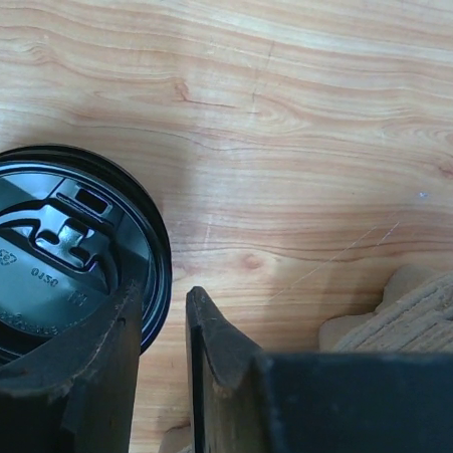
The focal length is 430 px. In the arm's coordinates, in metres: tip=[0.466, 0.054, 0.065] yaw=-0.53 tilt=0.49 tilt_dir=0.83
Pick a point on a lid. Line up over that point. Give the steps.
Lid: pixel (40, 228)
Where the gripper would land: (160, 274)
Gap right in the picture ~ -0.042 m
Gap up in the picture ~ 0.018 m
Picture right, in the arm's axes = (cos(yaw), sin(yaw)) = (cos(-0.53), sin(-0.53)) = (0.863, -0.506)
Picture up, in the arm's axes = (-sin(yaw), cos(yaw)) = (0.506, 0.863)
Move = gap right * picture right + gap up * picture up = -0.042 * (0.863, -0.506) + 0.018 * (0.506, 0.863) = (-0.027, 0.037) m
New position = tip + move = (0.466, 0.054) + (-0.027, 0.037) = (0.439, 0.091) m
Length of the move = sqrt((-0.027)**2 + 0.037**2) = 0.046 m
Lined up before the move (within 0.02 m)? 0.046 >= 0.02, so no
